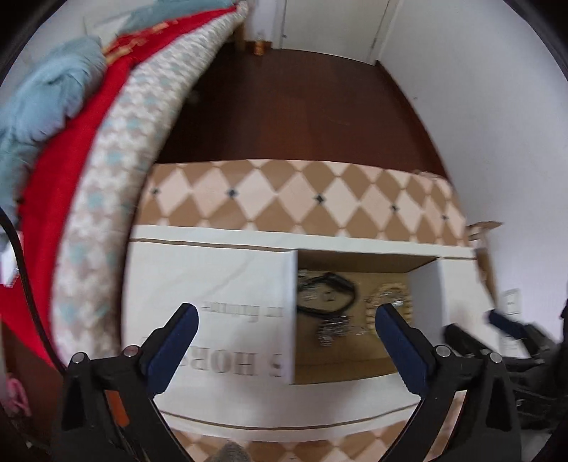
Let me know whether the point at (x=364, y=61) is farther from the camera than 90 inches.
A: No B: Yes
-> A: No
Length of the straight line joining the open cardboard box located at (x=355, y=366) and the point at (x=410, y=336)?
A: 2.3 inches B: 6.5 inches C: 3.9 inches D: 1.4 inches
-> B: 6.5 inches
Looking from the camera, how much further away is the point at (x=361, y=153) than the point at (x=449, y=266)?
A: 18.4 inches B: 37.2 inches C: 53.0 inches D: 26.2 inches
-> D: 26.2 inches
